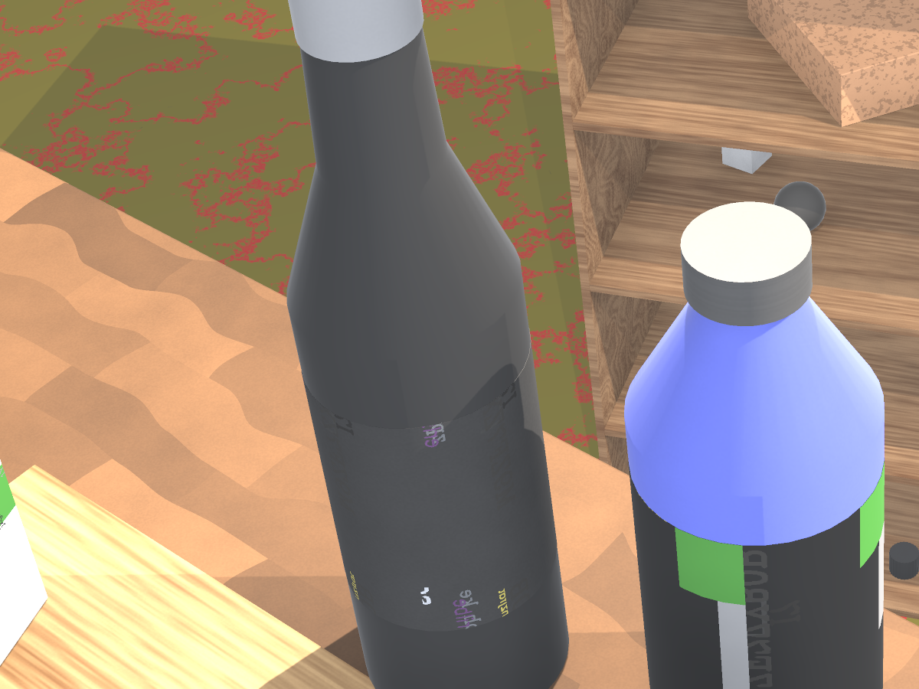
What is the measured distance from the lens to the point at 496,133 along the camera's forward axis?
94.58 inches

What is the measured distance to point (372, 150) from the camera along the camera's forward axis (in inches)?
20.39

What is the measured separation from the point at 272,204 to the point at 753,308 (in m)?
1.870

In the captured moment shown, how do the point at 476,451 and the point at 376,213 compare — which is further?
the point at 476,451

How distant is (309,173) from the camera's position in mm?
2387

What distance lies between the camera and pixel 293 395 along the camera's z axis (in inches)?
29.45

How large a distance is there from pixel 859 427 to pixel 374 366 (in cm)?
11.8

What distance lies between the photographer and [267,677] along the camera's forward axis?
652mm

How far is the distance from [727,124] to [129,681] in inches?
39.25

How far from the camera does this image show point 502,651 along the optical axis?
613 mm

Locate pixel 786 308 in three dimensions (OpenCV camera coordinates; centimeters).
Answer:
(7.5, -0.8, 50.9)

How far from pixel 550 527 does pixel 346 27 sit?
0.568 feet

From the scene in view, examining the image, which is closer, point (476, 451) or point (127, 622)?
point (476, 451)

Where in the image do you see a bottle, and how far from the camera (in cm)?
(757,473), 52.1 cm

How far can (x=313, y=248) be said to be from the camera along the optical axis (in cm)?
54.1

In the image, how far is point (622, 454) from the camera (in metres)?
1.858

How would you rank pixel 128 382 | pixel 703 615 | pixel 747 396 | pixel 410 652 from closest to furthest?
pixel 747 396, pixel 703 615, pixel 410 652, pixel 128 382

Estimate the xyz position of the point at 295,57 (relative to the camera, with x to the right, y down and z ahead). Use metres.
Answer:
(-0.188, -0.330, 2.565)
